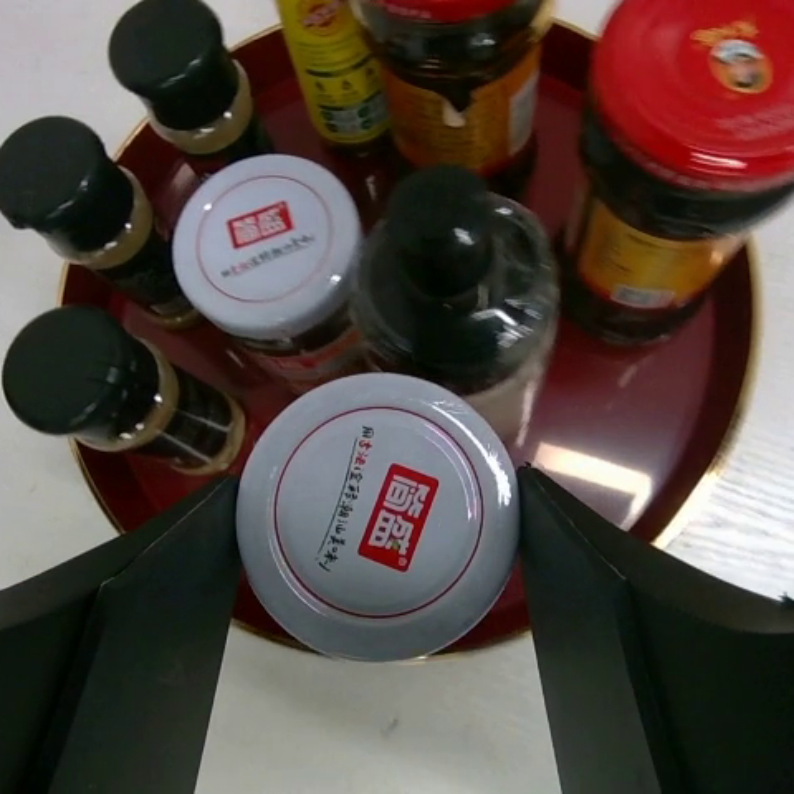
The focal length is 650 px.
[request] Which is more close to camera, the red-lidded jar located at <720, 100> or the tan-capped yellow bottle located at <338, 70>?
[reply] red-lidded jar
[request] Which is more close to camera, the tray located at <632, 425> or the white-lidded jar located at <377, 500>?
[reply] white-lidded jar
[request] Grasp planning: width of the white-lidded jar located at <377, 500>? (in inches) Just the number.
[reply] 2.3
